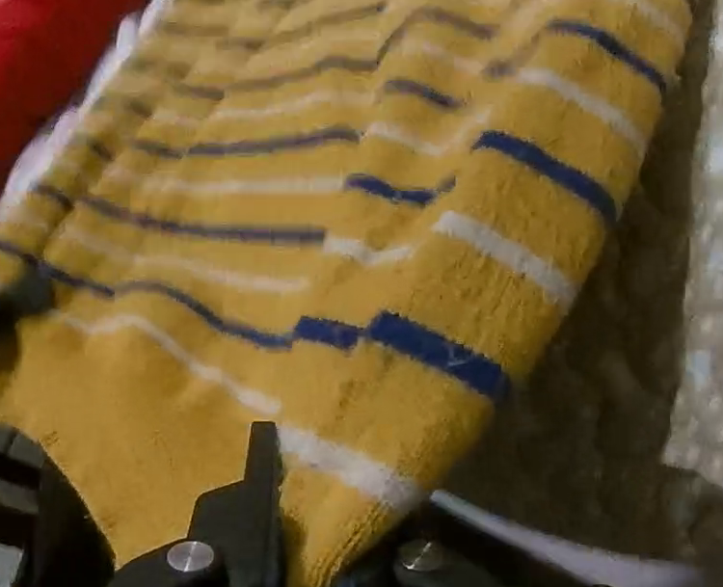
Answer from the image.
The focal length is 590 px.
Q: Of the spot at (558, 553) and the spot at (28, 167), is the latter farther from the camera?
A: yes
Q: The spot at (180, 0) or the spot at (253, 86): which one is nearer the camera? Tell me briefly.
A: the spot at (253, 86)
Q: The spot at (396, 71) or the spot at (40, 161): which one is farther away from the camera? Tell me briefly.
A: That's the spot at (40, 161).
Q: What's the length of the vector from the spot at (475, 23) to the spot at (253, 86)? Tell me briefly.
A: About 5.0 inches, straight-line.
Q: How far back from the lens is the spot at (475, 23)? Tell me briefly.
A: The spot at (475, 23) sits about 7.4 inches away.
Q: How far apart are the spot at (180, 0) and the spot at (396, 71) in real space, point to point? Tell me briefly.
A: Roughly 11.0 inches in a straight line.
Q: The spot at (28, 167) to the spot at (40, 161), how far? Tell me briefly.
A: Somewhere around 0.9 inches.
